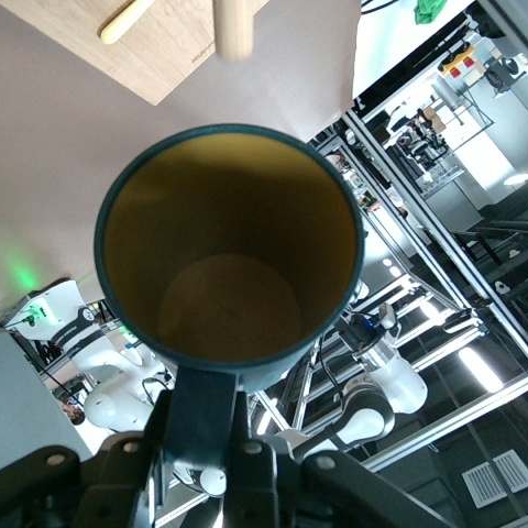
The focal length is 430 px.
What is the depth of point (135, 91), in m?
0.58
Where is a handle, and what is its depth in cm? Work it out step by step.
Pixel: (201, 406)
Edge pixels: (192, 464), (208, 371)
Size in the image = √((208 − 192)² + (464 − 371)²) = 94 px
Physical size ≈ 2.6 cm
Distance from the camera = focal length × physical size / size in the image = 430 × 2.6 / 94 = 11.9 cm
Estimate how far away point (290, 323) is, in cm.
19.2
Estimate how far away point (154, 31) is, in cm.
49.9
